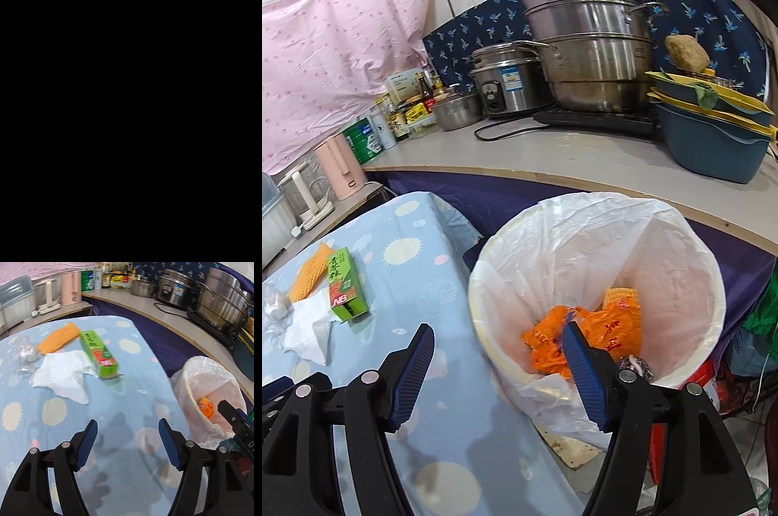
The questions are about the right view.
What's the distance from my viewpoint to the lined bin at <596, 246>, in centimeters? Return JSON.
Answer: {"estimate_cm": 32.3}
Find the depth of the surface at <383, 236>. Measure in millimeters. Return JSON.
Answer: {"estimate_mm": 374}
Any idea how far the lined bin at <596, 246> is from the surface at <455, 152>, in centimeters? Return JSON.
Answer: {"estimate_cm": 39.9}
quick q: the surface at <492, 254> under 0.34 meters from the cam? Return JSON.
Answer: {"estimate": true}
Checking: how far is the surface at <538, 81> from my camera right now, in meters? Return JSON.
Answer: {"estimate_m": 0.600}
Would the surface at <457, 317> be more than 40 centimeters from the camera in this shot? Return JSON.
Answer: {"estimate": false}
